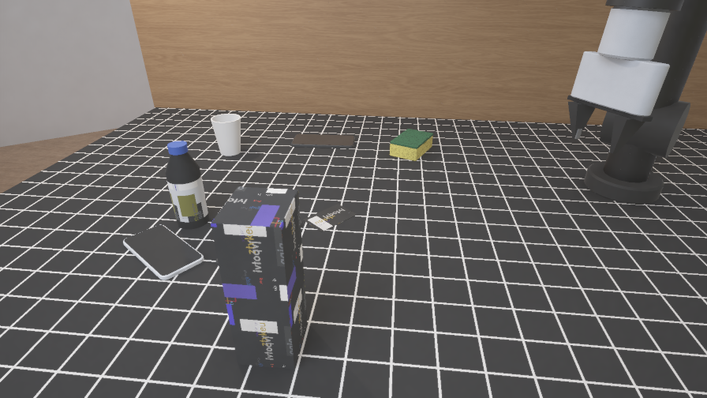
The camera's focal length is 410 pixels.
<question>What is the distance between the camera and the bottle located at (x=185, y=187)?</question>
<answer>~27.0 inches</answer>
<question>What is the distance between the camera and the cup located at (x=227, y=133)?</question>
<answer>~38.3 inches</answer>
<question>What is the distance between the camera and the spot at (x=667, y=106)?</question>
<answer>~29.2 inches</answer>
